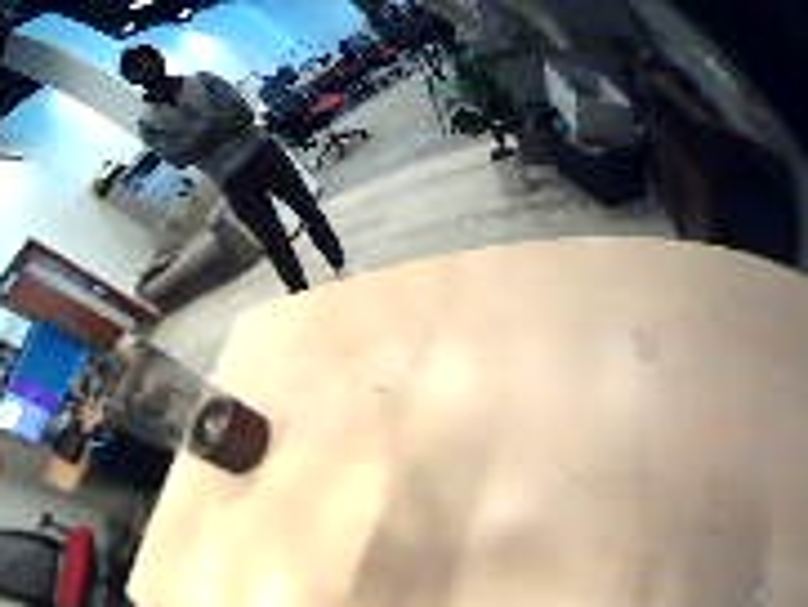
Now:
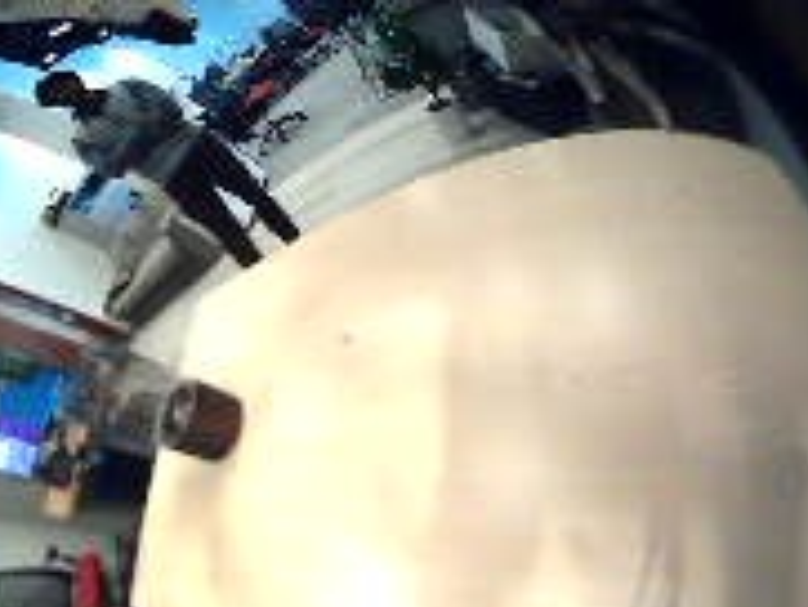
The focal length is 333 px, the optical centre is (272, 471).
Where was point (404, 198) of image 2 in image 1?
[454, 264]
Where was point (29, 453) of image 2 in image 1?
[40, 418]
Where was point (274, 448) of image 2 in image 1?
[292, 472]
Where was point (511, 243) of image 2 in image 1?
[543, 329]
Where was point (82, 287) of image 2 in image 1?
[118, 262]
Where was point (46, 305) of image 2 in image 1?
[81, 274]
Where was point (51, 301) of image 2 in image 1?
[86, 270]
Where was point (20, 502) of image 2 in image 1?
[22, 464]
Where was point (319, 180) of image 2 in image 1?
[370, 203]
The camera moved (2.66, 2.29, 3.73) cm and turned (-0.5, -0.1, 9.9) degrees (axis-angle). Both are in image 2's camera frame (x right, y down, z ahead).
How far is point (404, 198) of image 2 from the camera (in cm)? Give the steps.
Match in image 1: (454, 264)
Lens distortion: too large to triangulate
Estimated depth: about 36.5 cm
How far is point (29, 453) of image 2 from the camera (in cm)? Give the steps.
Match in image 1: (40, 418)
Lens distortion: too large to triangulate
Estimated depth: about 172.1 cm
